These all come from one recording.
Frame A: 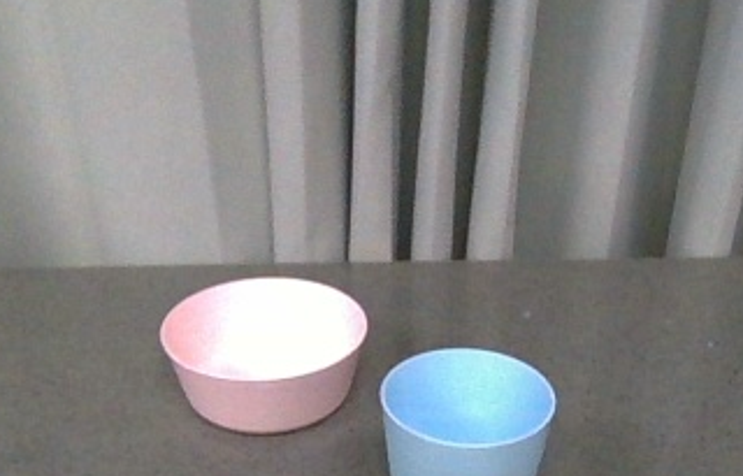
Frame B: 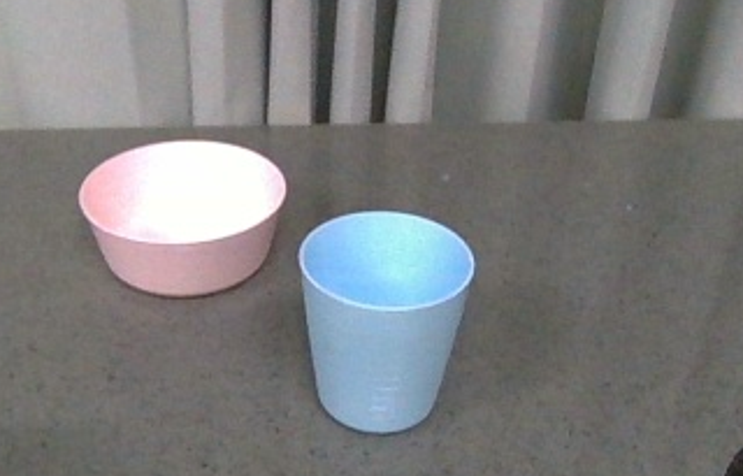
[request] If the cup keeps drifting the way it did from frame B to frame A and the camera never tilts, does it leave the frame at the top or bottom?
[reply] bottom
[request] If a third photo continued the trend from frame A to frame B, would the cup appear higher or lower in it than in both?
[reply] higher
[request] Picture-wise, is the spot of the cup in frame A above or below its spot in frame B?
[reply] below
